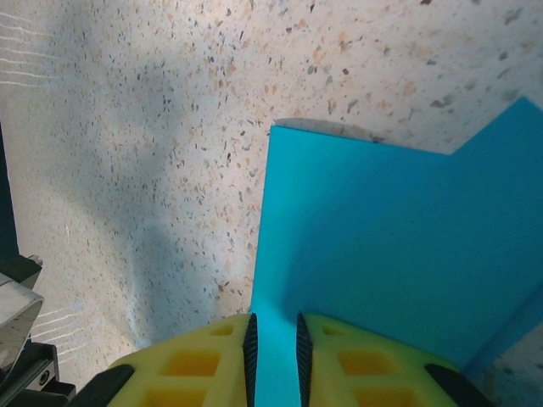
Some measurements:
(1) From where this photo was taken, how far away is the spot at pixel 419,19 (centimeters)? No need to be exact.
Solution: 7
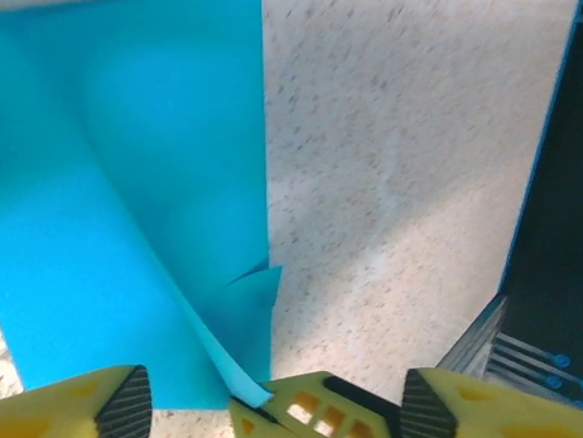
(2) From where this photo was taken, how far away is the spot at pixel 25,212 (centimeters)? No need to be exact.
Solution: 12
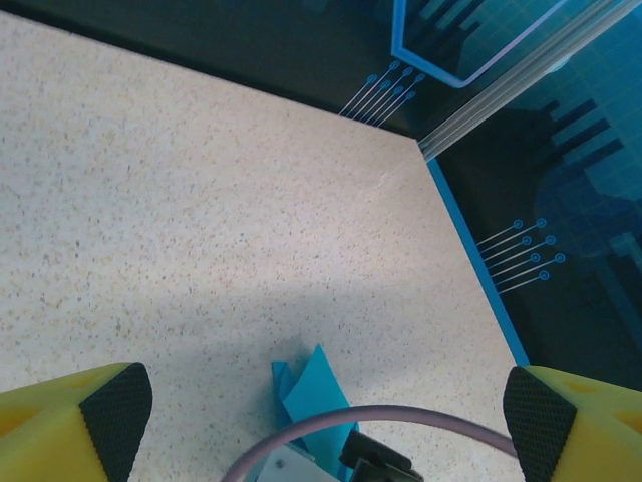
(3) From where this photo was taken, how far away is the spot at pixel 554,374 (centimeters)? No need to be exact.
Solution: 8
